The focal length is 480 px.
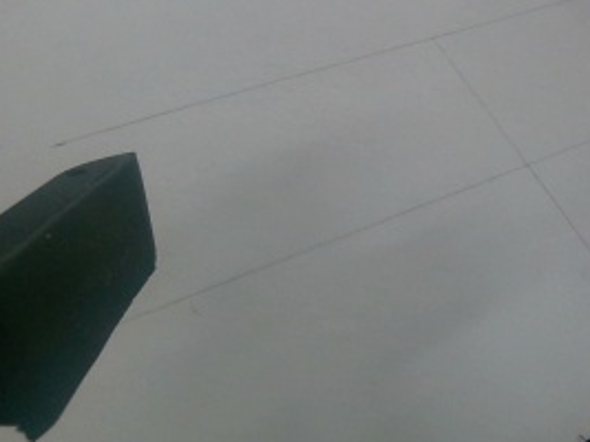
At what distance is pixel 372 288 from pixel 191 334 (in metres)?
0.071

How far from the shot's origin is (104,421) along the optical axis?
0.564ft

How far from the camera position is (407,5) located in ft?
0.886

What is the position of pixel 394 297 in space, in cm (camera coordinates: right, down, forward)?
(4.0, 3.0, 18.8)

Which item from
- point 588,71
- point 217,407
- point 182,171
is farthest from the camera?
point 588,71

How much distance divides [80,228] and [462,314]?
15.1 cm

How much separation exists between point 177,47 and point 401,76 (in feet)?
0.384

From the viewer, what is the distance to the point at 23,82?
0.248 m

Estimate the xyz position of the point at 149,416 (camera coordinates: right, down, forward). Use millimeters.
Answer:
(-49, 67, 172)

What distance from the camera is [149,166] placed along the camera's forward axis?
0.222 m

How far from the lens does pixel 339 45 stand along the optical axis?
256 millimetres

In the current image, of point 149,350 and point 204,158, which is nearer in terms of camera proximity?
point 149,350

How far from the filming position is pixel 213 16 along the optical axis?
0.883ft

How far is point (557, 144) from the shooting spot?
0.721 feet

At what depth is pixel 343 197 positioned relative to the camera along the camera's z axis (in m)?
0.211

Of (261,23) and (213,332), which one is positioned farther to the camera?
(261,23)

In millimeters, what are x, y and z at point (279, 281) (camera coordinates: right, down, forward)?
(-6, 24, 194)

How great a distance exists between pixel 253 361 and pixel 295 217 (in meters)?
0.062

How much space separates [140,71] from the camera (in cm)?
25.0

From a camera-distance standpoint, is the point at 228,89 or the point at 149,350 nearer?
the point at 149,350

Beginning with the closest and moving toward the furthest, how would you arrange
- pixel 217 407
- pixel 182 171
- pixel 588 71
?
pixel 217 407 < pixel 182 171 < pixel 588 71

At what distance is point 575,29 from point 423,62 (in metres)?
0.098

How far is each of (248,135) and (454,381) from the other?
13.9 cm
